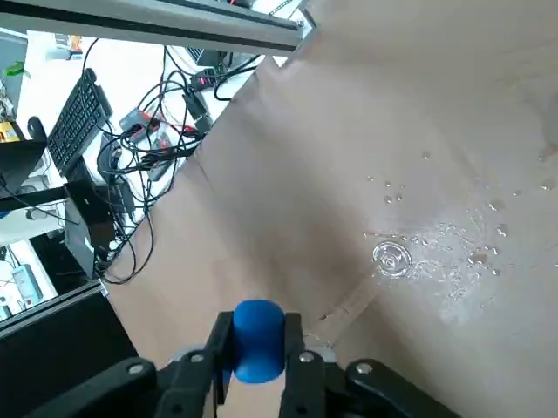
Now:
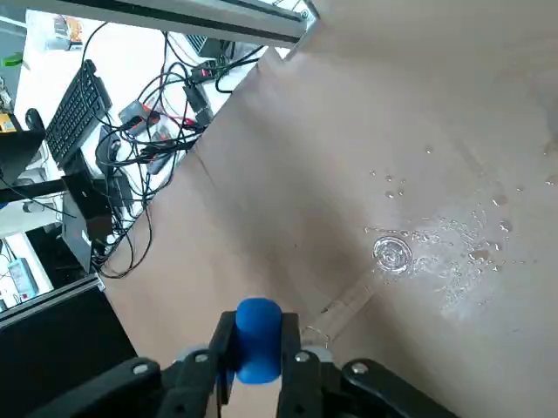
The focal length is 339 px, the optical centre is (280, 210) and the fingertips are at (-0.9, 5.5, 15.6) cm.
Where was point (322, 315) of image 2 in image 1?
[320, 322]
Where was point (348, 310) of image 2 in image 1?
[348, 315]
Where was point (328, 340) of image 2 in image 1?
[327, 346]
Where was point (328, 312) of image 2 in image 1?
[327, 319]
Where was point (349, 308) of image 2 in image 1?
[349, 314]
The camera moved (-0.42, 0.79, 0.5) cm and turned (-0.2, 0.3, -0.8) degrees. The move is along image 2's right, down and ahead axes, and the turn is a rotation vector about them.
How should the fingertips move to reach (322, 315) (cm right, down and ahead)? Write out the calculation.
In image 1: (320, 322)
Lens distortion: small
With the camera's turn undone = (320, 322) rotated by (0.2, -0.3, 0.8) degrees = (317, 321)
Shift in y = 321 − 315 = 6 px, too small to triangulate
Estimated depth ≈ 37.2 cm
Right of the camera = (x − centre x) × depth ÷ focal length = (322 − 280) × 37.2 ÷ 339 = 4.6 cm
Down from the camera = (y − centre y) × depth ÷ focal length = (315 − 210) × 37.2 ÷ 339 = 11.5 cm
From the fingertips = (right, down, depth) − fingertips = (4.6, 11.5, 37.2) − (-0.9, 5.5, 15.6) = (5.5, 6.0, 21.6) cm
If I closed now, would that point be between the fingertips? no
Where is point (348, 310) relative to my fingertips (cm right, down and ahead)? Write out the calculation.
In image 1: (348, 315)
Lens distortion: small
With the camera's turn undone = (348, 315) rotated by (0.2, -0.3, 0.8) degrees = (345, 315)
Shift in y = 315 − 310 = 5 px, too small to triangulate
Estimated depth ≈ 39.0 cm
Right of the camera = (x − centre x) × depth ÷ focal length = (348 − 280) × 39.0 ÷ 339 = 7.8 cm
Down from the camera = (y − centre y) × depth ÷ focal length = (310 − 210) × 39.0 ÷ 339 = 11.5 cm
From the fingertips = (right, down, depth) − fingertips = (7.8, 11.5, 39.0) − (-0.9, 5.5, 15.6) = (8.7, 6.0, 23.4) cm
If I closed now, would that point be between the fingertips? no
